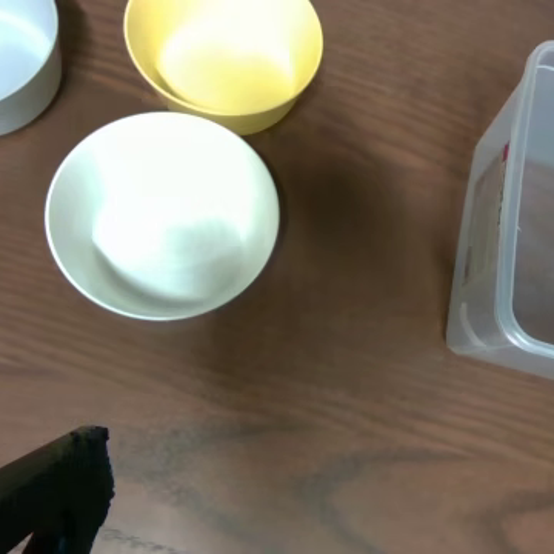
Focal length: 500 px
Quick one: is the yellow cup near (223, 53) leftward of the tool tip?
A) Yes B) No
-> A)
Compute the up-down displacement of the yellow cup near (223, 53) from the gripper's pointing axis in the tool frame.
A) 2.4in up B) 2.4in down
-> A)
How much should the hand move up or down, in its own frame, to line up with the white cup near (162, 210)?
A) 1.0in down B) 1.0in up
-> A)
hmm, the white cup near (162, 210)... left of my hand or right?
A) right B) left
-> B)
